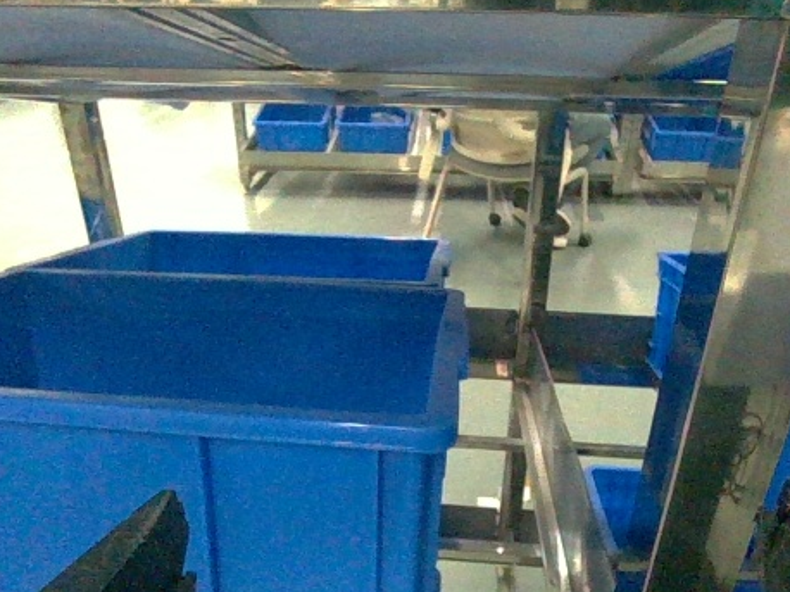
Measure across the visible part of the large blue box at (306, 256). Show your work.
True size: about 47.4 cm
Endpoints: (82, 247), (449, 263)
Size in pixels = sqrt((449 - 82)^2 + (263 - 247)^2) = 367 px
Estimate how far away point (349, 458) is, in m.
0.375
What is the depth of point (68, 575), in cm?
8.0
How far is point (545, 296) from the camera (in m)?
1.027
